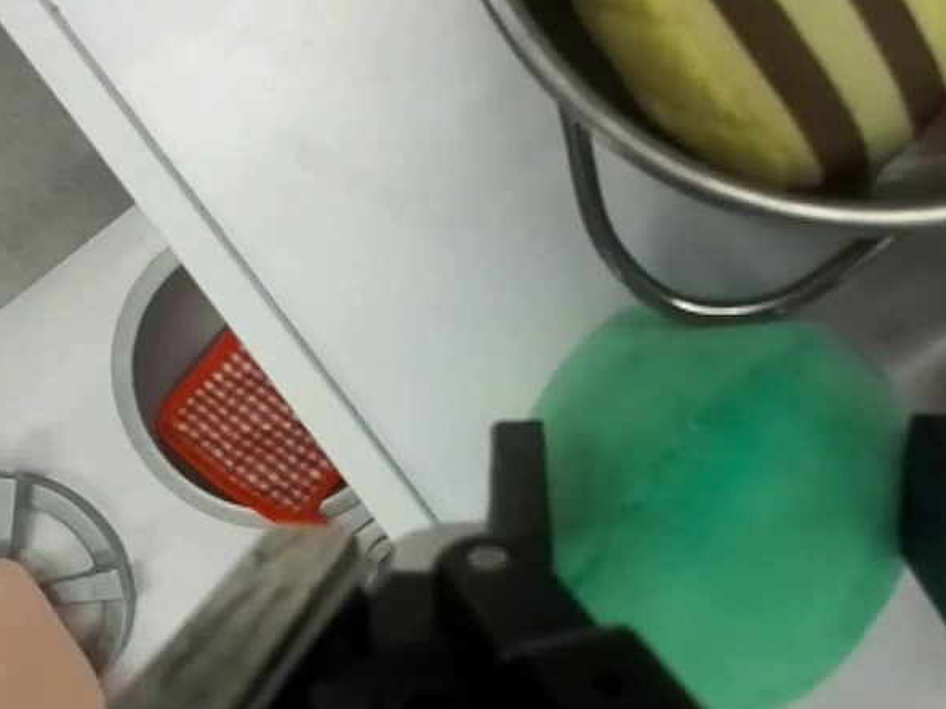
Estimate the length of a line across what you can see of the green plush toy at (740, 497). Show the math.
Actual size ≈ 6.2 cm
Opposite edges: (572, 354), (878, 616)
Size in pixels = √((878 − 572)² + (616 − 354)²) = 403 px
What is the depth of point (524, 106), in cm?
21.3
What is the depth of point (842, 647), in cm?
16.7
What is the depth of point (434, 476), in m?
0.225
